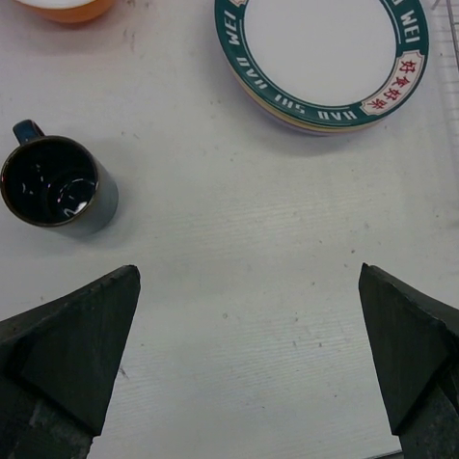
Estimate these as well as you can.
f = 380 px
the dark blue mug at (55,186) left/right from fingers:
left by 165 mm
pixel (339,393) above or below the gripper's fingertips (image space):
below
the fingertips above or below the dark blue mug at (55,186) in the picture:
below
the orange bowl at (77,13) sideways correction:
left by 146 mm
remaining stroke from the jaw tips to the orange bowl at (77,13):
260 mm
